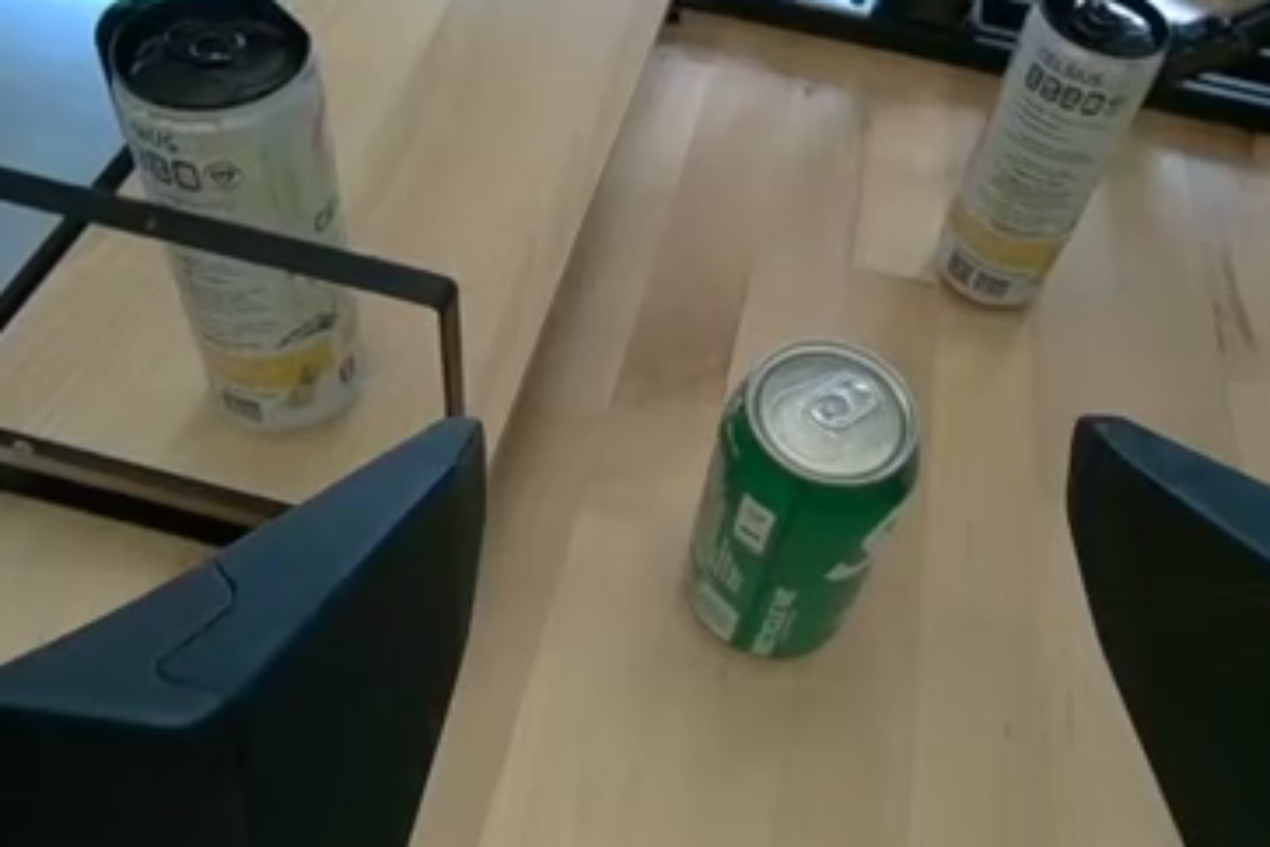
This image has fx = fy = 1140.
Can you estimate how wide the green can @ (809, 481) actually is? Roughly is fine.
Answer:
6 cm
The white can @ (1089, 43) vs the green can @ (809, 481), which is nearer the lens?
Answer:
The green can
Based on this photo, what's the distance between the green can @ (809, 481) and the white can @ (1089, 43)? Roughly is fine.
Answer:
22 cm
